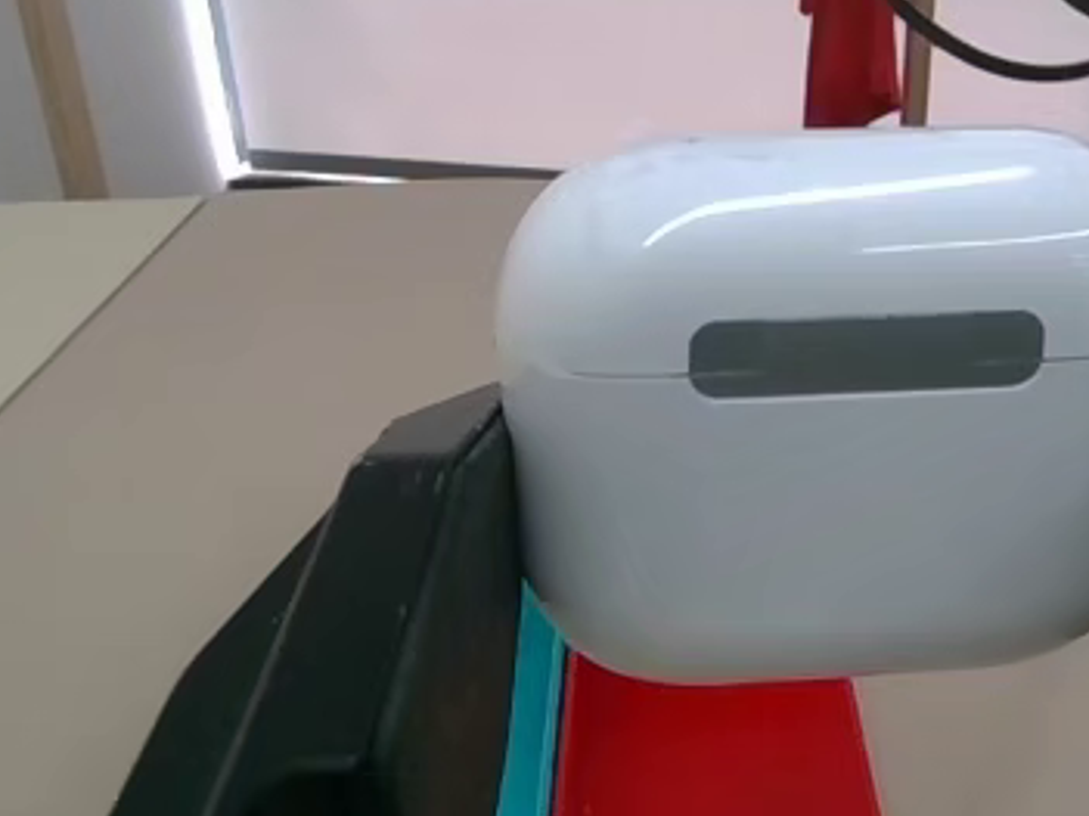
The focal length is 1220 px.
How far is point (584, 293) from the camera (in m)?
0.08
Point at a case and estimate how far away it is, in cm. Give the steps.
Position in the image: (839, 383)
Edges: (833, 136), (859, 672)
Size in pixels = sqrt((859 - 833)^2 + (672 - 136)^2) = 537 px
Actual size: about 4.1 cm
Depth = focal length * actual size / size in pixels = 1220 * 4.1 / 537 = 9.3 cm
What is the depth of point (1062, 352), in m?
0.09
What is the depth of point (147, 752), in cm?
6.3
